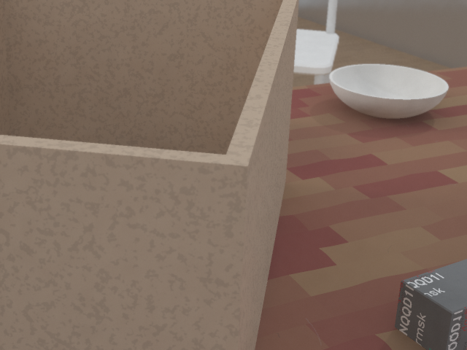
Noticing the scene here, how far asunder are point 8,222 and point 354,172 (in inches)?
18.53

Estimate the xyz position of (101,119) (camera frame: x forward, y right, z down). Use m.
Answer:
(0.765, -0.117, -0.049)

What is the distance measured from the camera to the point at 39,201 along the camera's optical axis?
0.382 metres

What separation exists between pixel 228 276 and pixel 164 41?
0.384 meters

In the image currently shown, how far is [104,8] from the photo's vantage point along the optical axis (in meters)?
0.725

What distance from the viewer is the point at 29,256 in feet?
1.291

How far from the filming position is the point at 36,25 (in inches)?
29.08

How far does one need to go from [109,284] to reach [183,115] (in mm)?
374

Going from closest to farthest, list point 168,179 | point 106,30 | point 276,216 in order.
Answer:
point 168,179 → point 276,216 → point 106,30

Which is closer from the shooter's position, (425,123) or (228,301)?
(228,301)

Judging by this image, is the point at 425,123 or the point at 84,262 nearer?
the point at 84,262

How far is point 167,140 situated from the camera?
2.508ft

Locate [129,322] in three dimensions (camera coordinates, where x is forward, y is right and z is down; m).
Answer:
(0.400, -0.048, 0.068)

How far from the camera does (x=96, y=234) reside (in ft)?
1.262

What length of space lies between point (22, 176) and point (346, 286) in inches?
11.89

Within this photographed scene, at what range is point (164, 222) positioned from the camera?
37.8 cm

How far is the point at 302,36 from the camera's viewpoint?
2.755 meters

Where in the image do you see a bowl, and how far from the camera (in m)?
(387,87), 1.017 m
